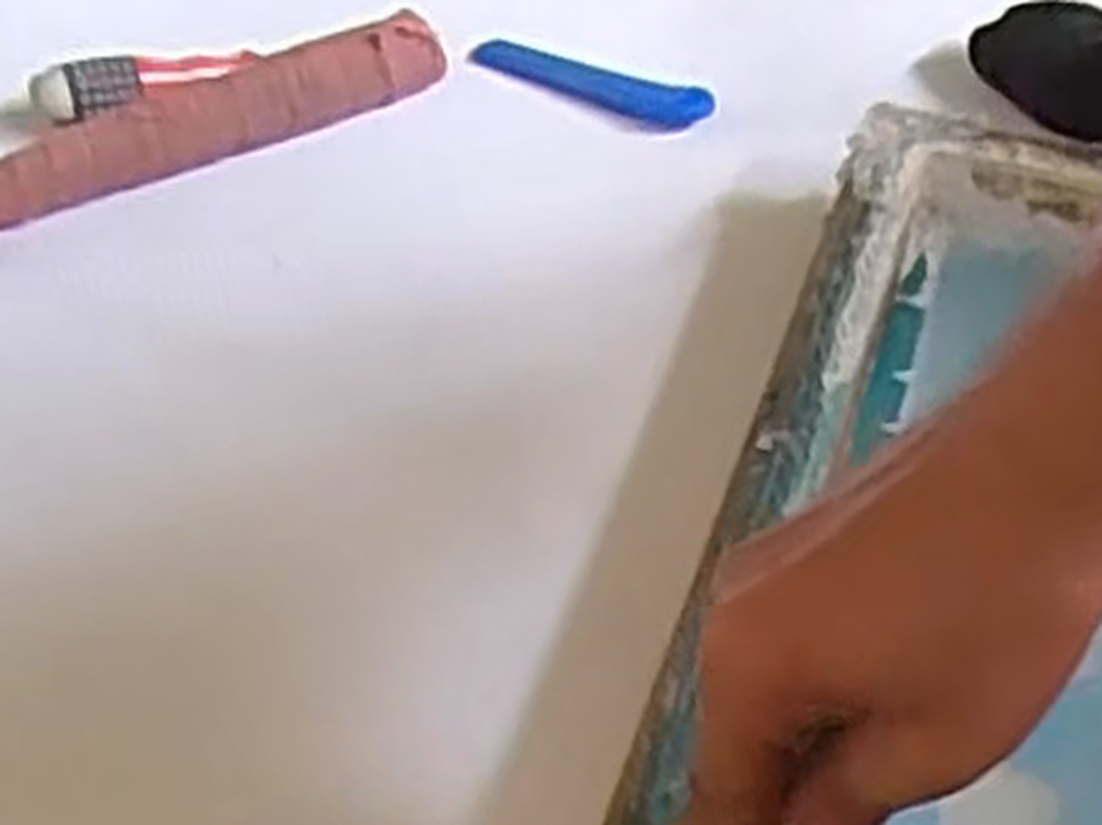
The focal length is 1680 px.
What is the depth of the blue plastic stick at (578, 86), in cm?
84.9
